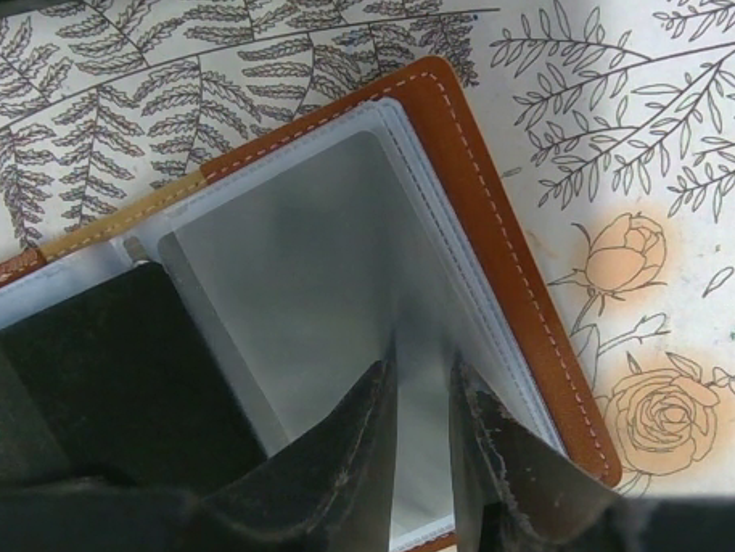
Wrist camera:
How far apart, point to point, are pixel <534, 467> and pixel <615, 187>, in centimeters?
Answer:
8.3
So how far away from us is pixel <615, 187> in this picture, in centimeters?
Answer:
14.9
how far pixel <135, 461> from pixel <206, 2>
[centimeters]
Answer:
10.1
Is pixel <534, 467> less than 4 cm out from the lens? (Y/N)
Answer:
N
From the camera, how far is pixel <301, 166>, in centimeters?
Answer:
14.7
What depth would a depth sensor at the camera report for pixel <135, 461>, in centimeters?
Answer:
15.7
Along the viewing direction, how far away is pixel <496, 335>, in centimeters?
Answer:
15.2
